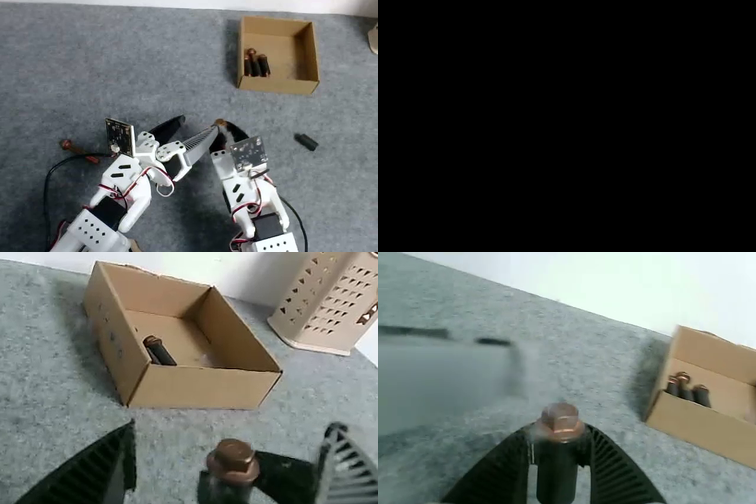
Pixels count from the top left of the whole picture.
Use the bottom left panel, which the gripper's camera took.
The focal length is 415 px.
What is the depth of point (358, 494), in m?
0.087
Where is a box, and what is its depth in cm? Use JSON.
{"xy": [145, 369], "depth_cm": 31.6}
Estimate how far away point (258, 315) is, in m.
0.615
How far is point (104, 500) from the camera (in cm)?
9.9
